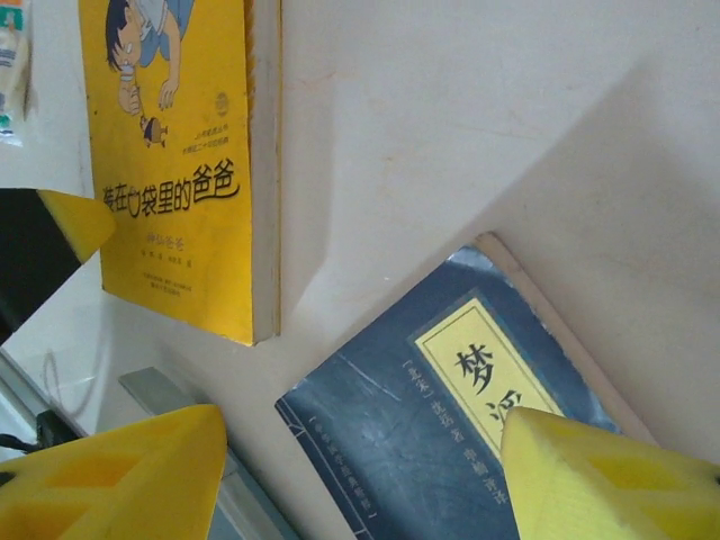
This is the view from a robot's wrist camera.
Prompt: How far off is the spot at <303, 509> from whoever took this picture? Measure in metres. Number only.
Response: 0.219

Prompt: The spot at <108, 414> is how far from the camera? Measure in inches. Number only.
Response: 12.7

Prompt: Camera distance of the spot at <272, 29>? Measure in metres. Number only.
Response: 0.179

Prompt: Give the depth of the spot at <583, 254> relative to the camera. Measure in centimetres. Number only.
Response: 13.2

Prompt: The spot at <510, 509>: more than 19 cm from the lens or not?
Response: no

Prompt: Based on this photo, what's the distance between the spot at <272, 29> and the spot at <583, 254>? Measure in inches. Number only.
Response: 5.8

